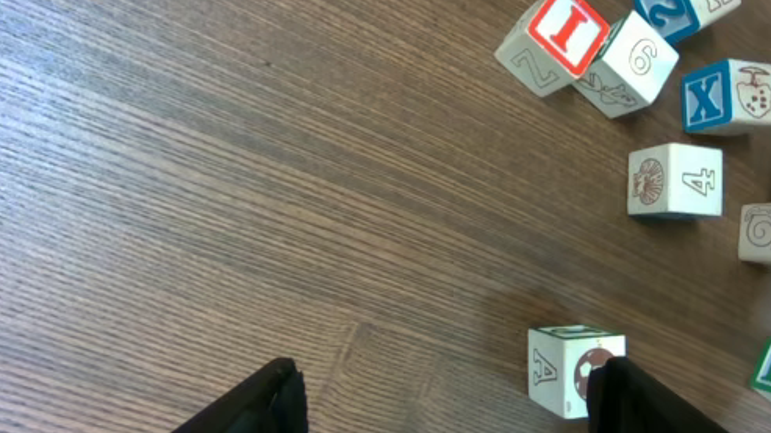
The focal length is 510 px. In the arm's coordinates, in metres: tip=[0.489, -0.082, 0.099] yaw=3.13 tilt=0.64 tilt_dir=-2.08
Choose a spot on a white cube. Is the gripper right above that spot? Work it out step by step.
White cube: pixel (674, 171)
Where the gripper would land: (355, 317)
Gap right in the picture ≈ 0.129 m
Gap up in the picture ≈ 0.062 m
Picture right, in the arm's axes = (cos(yaw), sin(yaw)) = (cos(3.13), sin(3.13)) = (-1.000, 0.012)
Picture up, in the arm's axes = (-sin(yaw), cos(yaw)) = (-0.012, -1.000)
Move = gap right × picture right + gap up × picture up = 0.129 × (-1.000, 0.012) + 0.062 × (-0.012, -1.000) = (-0.130, -0.060) m
Goal = tip + move = (0.489, -0.082) + (-0.130, -0.060) = (0.359, -0.142) m
Distance to move = √((-0.130)² + (-0.060)²) = 0.143 m
Lined up (within 0.02 m)? 0.143 ≥ 0.02, so no
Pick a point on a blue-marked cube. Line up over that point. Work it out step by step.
Blue-marked cube: pixel (729, 93)
Where the gripper would land: (355, 317)
Gap right in the picture ≈ 0.163 m
Gap up in the picture ≈ 0.101 m
Picture right, in the arm's axes = (cos(yaw), sin(yaw)) = (cos(3.13), sin(3.13)) = (-1.000, 0.012)
Picture up, in the arm's axes = (-sin(yaw), cos(yaw)) = (-0.012, -1.000)
Move = gap right × picture right + gap up × picture up = 0.163 × (-1.000, 0.012) + 0.101 × (-0.012, -1.000) = (-0.164, -0.099) m
Goal = tip + move = (0.489, -0.082) + (-0.164, -0.099) = (0.325, -0.181) m
Distance to move = √((-0.164)² + (-0.099)²) = 0.192 m
Lined up to begin with (within 0.02 m)? 0.192 ≥ 0.02, so no
